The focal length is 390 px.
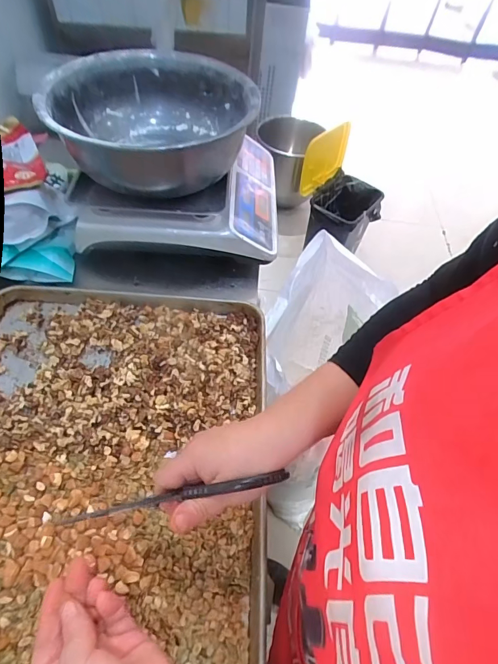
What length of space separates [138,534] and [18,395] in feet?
0.790

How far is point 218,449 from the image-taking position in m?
0.320

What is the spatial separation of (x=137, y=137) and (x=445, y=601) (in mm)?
760

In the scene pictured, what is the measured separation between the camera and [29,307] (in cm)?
59.4

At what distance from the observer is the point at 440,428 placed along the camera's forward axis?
177 mm

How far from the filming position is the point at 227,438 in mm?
325

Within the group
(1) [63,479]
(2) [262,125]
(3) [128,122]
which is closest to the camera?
(1) [63,479]

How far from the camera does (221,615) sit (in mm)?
396

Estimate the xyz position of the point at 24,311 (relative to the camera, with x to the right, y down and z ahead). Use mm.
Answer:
(-339, -30, 589)

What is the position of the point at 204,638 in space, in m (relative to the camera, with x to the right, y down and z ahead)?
(-0.043, 0.296, 0.379)

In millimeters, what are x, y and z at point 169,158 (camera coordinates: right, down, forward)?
(-110, -240, 544)

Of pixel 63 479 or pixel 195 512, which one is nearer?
pixel 195 512

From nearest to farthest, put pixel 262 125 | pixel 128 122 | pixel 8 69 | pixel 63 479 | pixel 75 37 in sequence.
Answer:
pixel 63 479
pixel 128 122
pixel 8 69
pixel 75 37
pixel 262 125

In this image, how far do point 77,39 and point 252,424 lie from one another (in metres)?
1.438

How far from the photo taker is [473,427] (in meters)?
0.165

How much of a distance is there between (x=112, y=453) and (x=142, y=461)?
39 millimetres

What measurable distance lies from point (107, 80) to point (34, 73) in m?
0.661

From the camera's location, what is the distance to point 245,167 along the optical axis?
726 millimetres

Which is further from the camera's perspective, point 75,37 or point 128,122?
point 75,37

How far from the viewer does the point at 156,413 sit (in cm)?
49.7

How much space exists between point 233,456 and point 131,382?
9.86 inches

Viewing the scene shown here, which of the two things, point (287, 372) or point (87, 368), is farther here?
point (287, 372)

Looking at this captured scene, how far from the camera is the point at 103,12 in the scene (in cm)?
113.2
